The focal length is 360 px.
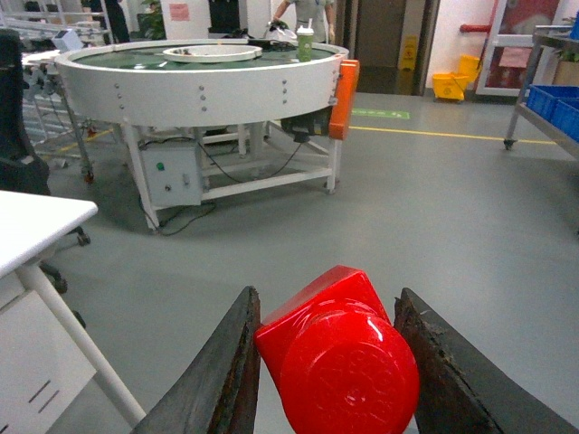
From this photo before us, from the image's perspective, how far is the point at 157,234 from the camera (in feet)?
6.59

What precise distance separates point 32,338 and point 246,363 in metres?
0.87

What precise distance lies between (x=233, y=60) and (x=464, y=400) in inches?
90.12

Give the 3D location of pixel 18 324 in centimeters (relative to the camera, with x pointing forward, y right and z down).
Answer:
(71.5, -54.3, 19.3)

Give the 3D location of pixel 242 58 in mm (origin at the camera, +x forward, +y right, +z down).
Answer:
(2128, -303, -989)

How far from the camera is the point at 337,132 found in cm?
202.4

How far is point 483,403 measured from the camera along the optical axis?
0.06 metres

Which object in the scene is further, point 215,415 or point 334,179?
point 334,179

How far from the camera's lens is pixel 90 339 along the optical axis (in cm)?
84.3

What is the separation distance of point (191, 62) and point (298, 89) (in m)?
0.72

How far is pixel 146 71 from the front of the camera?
60.22 inches

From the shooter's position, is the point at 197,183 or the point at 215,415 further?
the point at 197,183

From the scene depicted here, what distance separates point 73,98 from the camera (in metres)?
1.75

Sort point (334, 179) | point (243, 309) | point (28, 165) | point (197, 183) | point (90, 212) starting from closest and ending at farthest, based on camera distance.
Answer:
1. point (243, 309)
2. point (90, 212)
3. point (28, 165)
4. point (197, 183)
5. point (334, 179)

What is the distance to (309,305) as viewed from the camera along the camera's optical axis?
85 millimetres

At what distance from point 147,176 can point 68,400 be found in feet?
4.01

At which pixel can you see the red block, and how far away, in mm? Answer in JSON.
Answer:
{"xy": [339, 357], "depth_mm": 66}

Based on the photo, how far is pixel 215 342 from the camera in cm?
7.7
